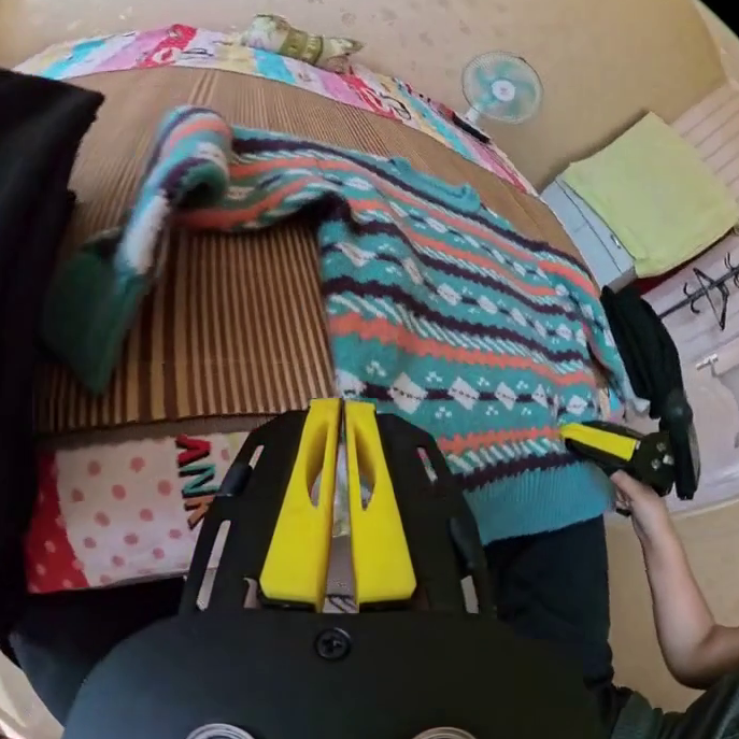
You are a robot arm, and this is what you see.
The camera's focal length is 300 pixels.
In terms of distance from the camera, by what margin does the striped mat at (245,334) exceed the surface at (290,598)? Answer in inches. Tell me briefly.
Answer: Close to 8.3 inches.
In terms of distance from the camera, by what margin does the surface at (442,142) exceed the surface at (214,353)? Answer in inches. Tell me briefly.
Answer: Close to 24.7 inches.
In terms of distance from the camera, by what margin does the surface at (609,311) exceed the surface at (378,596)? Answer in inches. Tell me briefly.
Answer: Close to 29.0 inches.
